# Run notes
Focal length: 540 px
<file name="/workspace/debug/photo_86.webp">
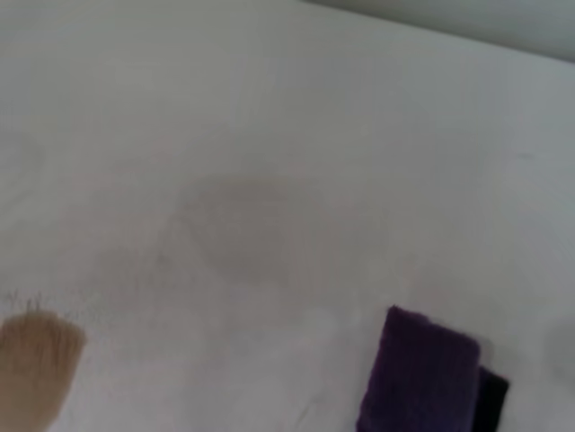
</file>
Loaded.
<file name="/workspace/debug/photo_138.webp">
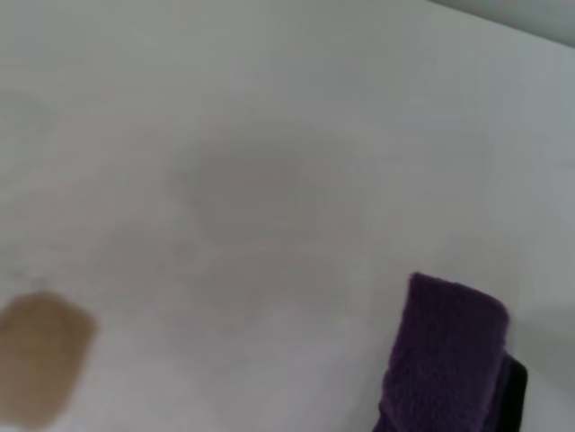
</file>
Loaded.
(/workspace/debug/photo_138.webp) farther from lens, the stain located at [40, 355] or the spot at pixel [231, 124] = the spot at pixel [231, 124]
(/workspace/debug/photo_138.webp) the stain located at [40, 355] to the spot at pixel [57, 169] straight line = 10.1 cm
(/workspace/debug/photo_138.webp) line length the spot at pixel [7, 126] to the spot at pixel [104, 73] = 6.3 cm
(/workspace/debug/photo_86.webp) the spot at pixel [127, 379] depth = 25.5 cm
